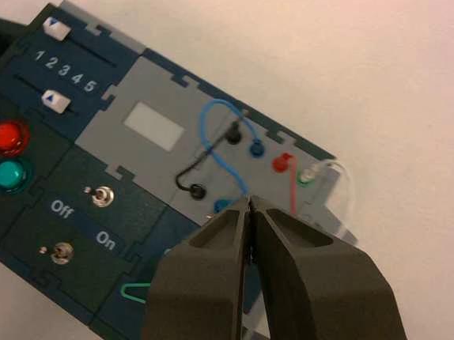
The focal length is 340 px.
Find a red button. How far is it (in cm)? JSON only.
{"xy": [9, 134], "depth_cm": 28.1}
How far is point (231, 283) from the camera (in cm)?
7.2
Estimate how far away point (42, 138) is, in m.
0.289
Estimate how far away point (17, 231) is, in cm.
27.1
